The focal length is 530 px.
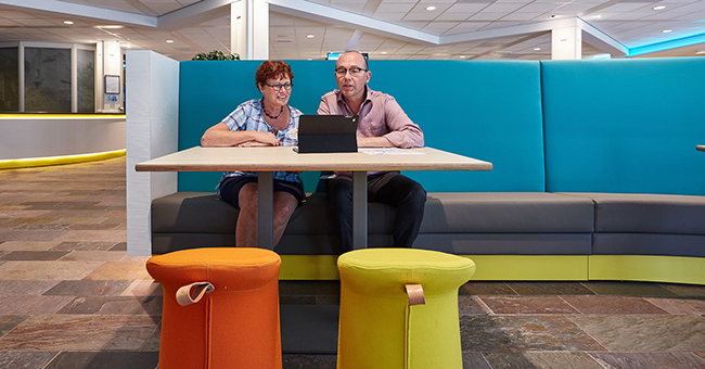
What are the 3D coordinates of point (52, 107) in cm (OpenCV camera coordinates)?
(-830, -212, 1470)

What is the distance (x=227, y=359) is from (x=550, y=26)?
453 inches

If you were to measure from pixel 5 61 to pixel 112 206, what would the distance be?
1213 centimetres

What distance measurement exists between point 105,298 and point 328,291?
104 cm

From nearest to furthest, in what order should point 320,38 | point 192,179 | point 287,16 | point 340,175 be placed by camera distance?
point 340,175, point 192,179, point 287,16, point 320,38

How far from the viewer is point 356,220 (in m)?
1.93

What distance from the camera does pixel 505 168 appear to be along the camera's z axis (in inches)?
125

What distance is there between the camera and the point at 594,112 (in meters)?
3.19

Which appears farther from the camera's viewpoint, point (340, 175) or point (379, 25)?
point (379, 25)

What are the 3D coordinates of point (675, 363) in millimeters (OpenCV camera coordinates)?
(1090, 603, 1793)

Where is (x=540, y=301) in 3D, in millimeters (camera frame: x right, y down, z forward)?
(872, 540, 2459)

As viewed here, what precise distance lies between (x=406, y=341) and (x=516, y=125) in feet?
7.11

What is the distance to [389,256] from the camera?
149cm

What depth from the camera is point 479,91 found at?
126 inches

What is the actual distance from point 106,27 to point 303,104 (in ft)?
35.5

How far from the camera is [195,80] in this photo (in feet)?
10.3

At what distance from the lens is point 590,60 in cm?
322

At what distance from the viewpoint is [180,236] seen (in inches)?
102

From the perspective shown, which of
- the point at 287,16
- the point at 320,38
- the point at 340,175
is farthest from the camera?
the point at 320,38

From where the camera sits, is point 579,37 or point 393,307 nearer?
point 393,307

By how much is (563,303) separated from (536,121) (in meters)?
1.22

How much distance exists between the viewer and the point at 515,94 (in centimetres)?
321

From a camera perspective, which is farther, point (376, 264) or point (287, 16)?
point (287, 16)
